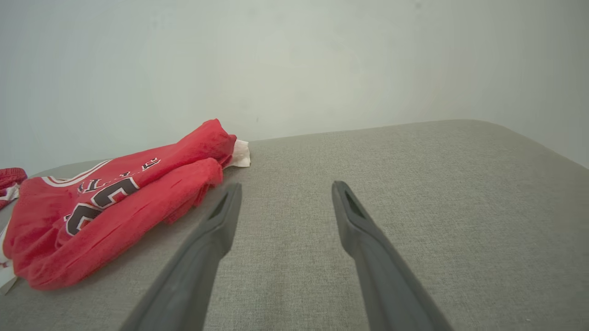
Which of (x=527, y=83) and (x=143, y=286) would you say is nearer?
(x=143, y=286)

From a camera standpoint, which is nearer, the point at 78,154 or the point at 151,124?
the point at 151,124

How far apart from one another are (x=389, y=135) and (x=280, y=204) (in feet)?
0.806

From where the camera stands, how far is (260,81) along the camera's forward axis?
1.821 feet

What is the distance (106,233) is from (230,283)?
129mm

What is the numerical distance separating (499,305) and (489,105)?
600mm

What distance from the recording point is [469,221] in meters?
0.210

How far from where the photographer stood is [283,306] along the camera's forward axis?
17.1 cm

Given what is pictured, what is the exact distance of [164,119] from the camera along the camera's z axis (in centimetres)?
61.4

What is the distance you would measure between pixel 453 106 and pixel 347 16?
1.123ft

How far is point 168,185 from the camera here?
23.1 cm

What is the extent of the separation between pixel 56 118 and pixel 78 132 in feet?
0.223

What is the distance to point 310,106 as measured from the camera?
0.580 meters

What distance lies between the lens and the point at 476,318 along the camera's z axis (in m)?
0.146

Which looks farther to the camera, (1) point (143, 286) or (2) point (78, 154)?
(2) point (78, 154)

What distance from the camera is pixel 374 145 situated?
35.9 centimetres

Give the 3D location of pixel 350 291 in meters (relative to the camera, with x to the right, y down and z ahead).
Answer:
(0.042, 0.084, 0.173)

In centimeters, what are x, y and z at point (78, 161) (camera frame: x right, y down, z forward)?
(-70.3, -6.9, 69.8)

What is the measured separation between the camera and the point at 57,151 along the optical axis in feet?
2.240

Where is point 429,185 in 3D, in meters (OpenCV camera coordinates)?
(0.154, 0.003, 0.258)

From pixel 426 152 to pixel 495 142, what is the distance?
119 millimetres

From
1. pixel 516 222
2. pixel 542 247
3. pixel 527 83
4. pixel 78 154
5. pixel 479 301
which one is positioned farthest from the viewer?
pixel 78 154

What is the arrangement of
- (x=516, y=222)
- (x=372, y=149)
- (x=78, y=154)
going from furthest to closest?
(x=78, y=154), (x=372, y=149), (x=516, y=222)
